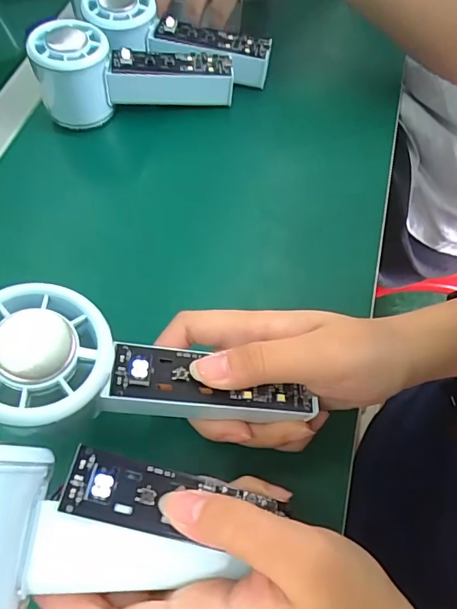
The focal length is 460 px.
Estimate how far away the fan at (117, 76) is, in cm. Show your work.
Opposite edges: (39, 91), (229, 59)
Actual size ≈ 15.1 cm
Size in the image = √((229 − 39)² + (91 − 59)²) = 193 px
Depth = focal length × actual size / size in the image = 460 × 15.1 / 193 = 36.0 cm
